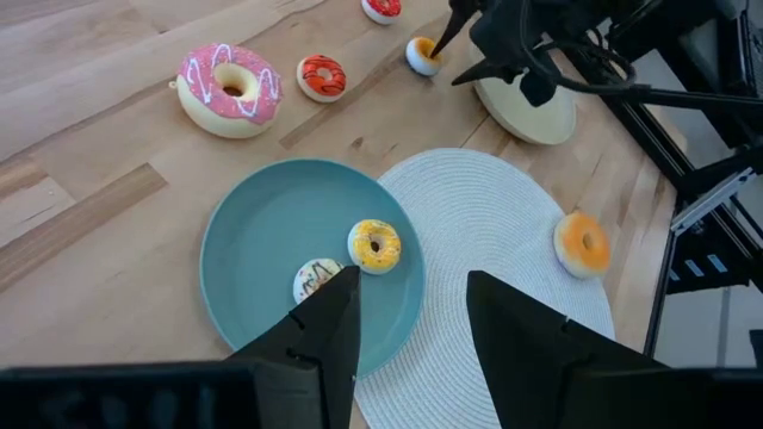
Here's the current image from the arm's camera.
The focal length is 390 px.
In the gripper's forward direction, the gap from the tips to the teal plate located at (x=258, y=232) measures 191 mm.
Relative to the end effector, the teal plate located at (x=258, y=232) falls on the left.
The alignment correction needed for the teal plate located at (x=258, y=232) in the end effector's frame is 113 mm left and 62 mm down.
